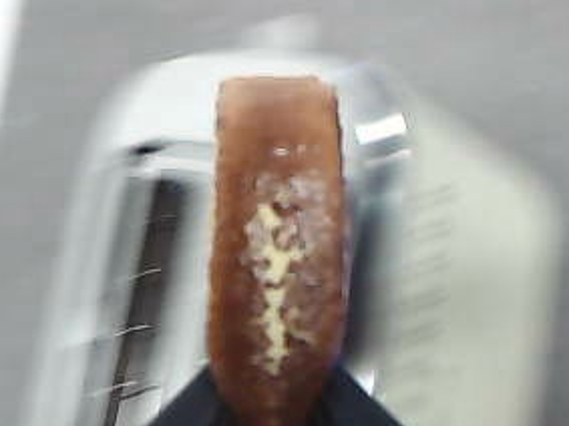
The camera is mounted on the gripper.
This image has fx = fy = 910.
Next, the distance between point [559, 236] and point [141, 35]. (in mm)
About 349 millimetres apart.

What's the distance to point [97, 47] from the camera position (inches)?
Estimated at 27.2 inches.

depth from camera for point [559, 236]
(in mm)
The camera is 459 millimetres from point [559, 236].

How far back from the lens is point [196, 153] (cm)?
Around 37.7 centimetres.

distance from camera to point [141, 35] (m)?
Somewhere near 0.666 metres.

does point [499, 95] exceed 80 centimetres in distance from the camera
no

